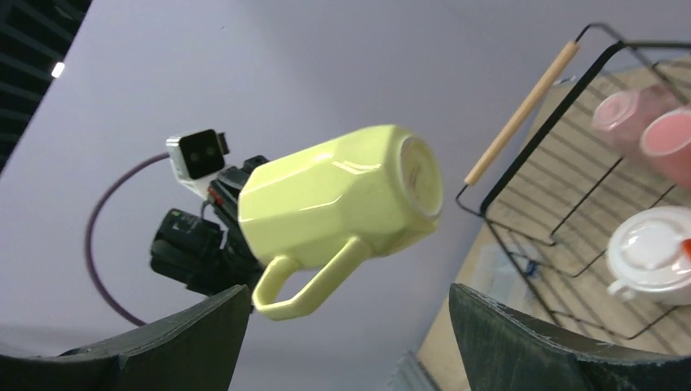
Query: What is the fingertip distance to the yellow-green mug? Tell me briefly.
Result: 52 millimetres.
